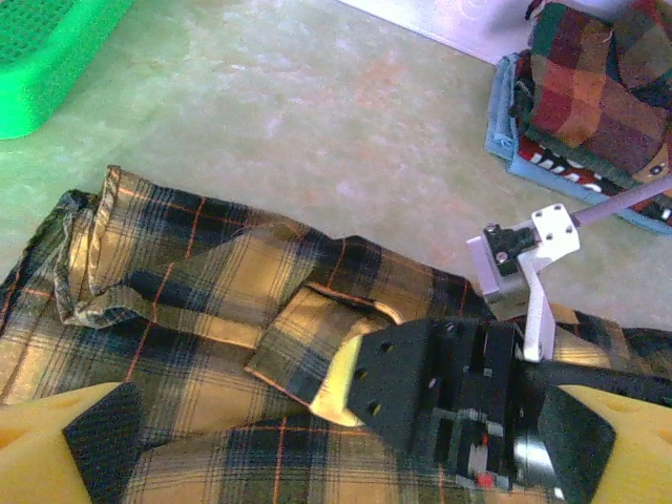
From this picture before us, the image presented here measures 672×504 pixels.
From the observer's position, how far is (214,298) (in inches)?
12.04

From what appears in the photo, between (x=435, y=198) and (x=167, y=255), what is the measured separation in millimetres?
287

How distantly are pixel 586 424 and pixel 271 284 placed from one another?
26.9cm

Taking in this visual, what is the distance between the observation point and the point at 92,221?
29.0cm

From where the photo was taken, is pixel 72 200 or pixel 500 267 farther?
pixel 72 200

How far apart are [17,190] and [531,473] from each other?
1.238 feet

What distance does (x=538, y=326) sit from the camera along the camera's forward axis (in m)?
0.19

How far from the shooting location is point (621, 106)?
1.511ft

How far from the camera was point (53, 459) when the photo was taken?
6.7cm

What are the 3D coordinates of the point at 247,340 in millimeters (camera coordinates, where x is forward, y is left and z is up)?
(315, 68, -68)

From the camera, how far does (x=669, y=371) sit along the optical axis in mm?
421

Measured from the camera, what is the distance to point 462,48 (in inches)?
23.76

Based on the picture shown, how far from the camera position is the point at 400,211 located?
0.43m

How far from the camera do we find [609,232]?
0.54 meters

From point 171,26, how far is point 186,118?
4.85 inches

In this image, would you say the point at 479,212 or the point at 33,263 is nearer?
the point at 33,263

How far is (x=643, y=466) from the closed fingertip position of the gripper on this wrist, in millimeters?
58

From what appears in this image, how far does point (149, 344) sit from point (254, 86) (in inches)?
11.25

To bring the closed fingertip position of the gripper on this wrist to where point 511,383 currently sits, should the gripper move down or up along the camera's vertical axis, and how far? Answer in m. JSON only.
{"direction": "down", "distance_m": 0.026}

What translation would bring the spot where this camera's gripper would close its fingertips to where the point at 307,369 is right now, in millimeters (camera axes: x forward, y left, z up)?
(211, 23, -57)

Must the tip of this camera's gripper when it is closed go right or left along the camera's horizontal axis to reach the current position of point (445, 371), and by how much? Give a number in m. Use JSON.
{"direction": "right", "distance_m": 0.048}

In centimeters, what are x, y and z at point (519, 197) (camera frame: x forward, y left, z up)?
(50.9, -22.7, 6.7)

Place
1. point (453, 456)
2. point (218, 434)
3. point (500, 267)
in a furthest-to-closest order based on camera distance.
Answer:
point (218, 434) > point (500, 267) > point (453, 456)

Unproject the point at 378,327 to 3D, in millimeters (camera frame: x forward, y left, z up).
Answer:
(319, -33, -58)

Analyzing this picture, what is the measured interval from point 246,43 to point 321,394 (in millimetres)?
384

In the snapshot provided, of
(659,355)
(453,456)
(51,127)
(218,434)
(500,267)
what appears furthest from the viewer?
(659,355)

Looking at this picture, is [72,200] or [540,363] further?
[72,200]
